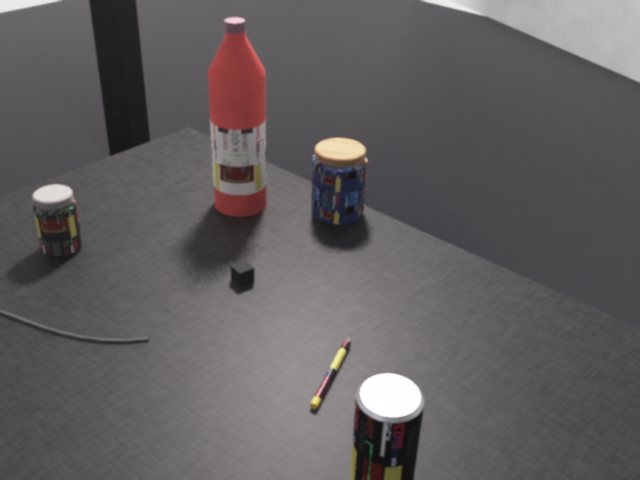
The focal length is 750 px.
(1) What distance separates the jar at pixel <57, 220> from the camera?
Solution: approx. 42.9 inches
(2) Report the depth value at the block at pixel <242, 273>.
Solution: approx. 42.0 inches
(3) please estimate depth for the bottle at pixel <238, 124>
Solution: approx. 45.5 inches
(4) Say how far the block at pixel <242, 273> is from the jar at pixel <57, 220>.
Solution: approx. 11.1 inches
